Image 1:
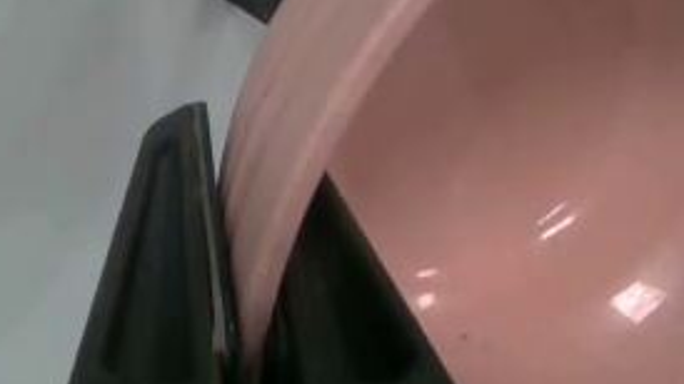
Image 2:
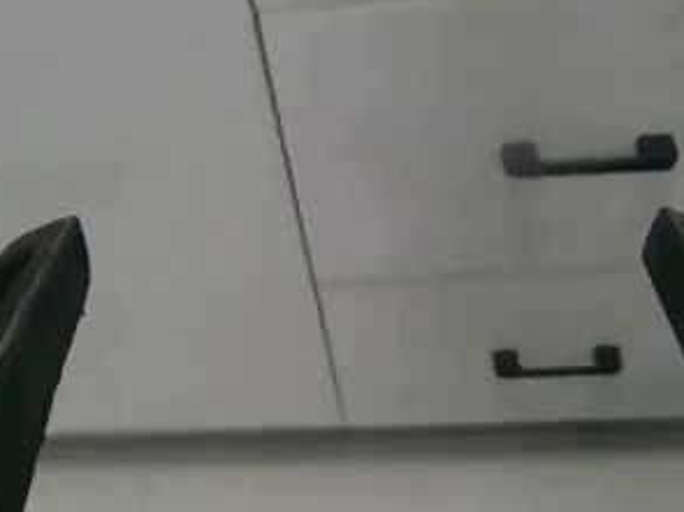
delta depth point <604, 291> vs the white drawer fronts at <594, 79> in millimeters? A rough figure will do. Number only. 137
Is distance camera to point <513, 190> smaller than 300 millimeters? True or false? False
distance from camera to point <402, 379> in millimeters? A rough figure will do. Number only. 661
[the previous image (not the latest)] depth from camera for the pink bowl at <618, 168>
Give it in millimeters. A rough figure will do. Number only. 168
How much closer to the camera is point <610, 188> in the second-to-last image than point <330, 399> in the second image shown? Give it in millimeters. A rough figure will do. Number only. 520
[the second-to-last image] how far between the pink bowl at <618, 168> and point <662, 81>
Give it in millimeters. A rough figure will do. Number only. 18
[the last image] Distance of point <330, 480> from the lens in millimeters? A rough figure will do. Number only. 795
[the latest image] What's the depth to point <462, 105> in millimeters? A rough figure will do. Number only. 451
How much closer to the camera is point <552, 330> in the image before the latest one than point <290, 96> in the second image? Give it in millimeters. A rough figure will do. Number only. 278
